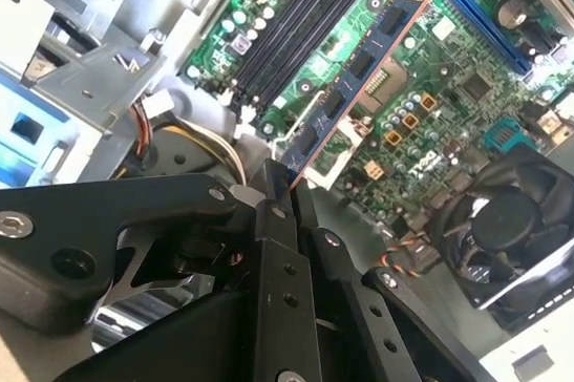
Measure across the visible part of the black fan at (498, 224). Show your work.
Real span ≈ 9.1 cm
Endpoints: (446, 263), (568, 174)
Apparent span = √((568 - 446)² + (263 - 174)²) = 151 px
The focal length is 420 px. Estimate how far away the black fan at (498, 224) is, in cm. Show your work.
Depth = focal length · real span / apparent span = 420 · 9.1 / 151 = 25.3 cm
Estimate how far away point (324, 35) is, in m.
0.29
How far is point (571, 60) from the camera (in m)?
0.31
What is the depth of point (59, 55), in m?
0.21
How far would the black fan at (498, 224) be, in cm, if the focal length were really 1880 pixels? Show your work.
Depth = focal length · real span / apparent span = 1880 · 9.1 / 151 = 113.3 cm
